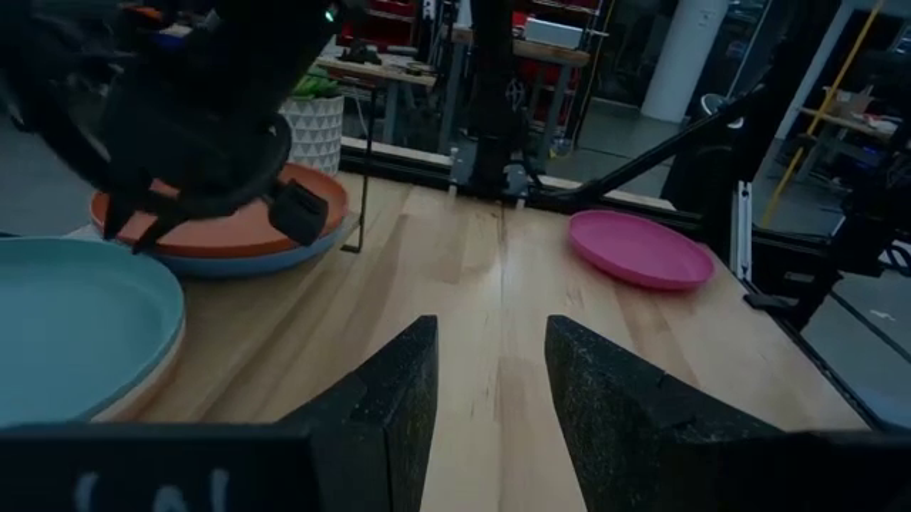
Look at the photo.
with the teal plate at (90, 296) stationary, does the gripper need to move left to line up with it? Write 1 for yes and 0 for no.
1
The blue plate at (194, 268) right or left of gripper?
left
